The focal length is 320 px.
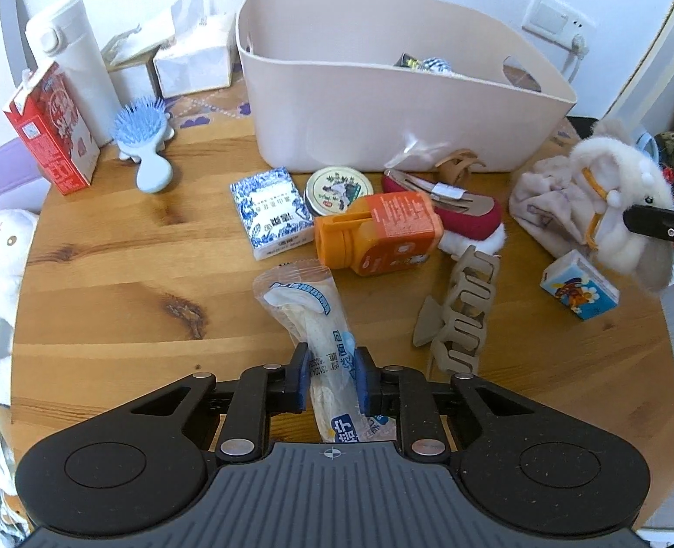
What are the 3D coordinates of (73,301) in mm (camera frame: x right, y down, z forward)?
(-189, 19, 176)

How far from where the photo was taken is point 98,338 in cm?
17.4

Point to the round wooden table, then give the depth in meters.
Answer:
(117, 295), 0.194 meters

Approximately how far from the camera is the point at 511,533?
0.035m

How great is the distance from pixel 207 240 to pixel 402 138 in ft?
0.524

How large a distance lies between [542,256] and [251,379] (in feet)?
0.843

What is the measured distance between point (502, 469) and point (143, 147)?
0.303 metres

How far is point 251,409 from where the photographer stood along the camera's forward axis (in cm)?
7.5

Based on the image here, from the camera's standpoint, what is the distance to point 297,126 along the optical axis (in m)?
0.192

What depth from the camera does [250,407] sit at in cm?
7.6

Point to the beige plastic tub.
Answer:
[377,108]

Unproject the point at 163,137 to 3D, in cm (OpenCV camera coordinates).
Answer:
(-15.4, -12.1, 24.0)

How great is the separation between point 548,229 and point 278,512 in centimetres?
26.8

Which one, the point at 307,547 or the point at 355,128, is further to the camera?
the point at 355,128

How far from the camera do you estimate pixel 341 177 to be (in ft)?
0.749

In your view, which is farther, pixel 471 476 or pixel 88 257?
pixel 88 257

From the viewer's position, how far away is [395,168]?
0.785 ft

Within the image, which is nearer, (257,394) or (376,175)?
(257,394)

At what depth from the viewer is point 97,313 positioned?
0.181 metres
